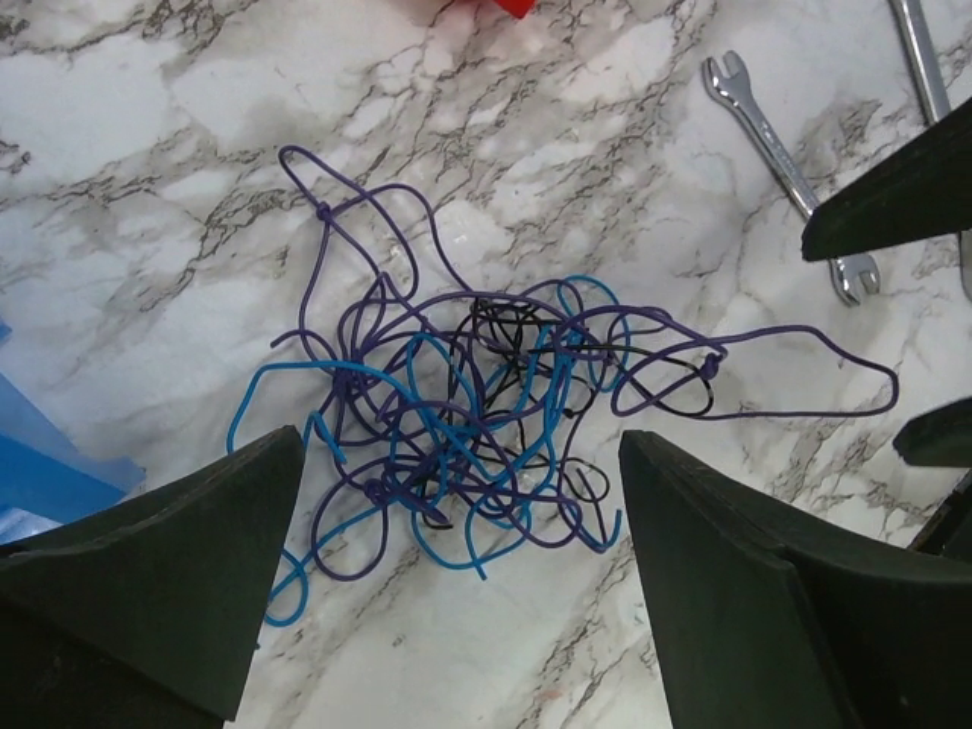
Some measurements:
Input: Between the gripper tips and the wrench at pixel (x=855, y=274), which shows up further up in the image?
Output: the wrench at pixel (x=855, y=274)
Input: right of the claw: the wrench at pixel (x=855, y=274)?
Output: yes
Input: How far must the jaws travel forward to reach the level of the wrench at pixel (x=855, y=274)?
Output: 157 mm
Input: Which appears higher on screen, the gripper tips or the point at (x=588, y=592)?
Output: the gripper tips
